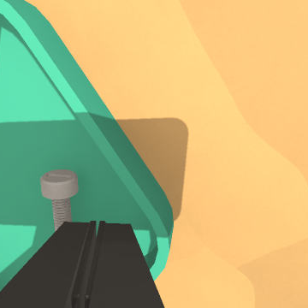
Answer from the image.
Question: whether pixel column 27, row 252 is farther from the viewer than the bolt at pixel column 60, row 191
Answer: Yes.

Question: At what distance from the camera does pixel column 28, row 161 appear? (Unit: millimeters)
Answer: Around 108 millimeters.

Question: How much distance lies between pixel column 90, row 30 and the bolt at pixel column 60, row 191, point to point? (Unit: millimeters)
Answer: Around 48 millimeters.

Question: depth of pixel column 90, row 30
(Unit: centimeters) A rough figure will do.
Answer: Around 9 centimeters.

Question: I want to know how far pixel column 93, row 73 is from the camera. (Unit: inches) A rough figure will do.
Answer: Around 4 inches.

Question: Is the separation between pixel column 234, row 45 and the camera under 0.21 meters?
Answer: Yes.

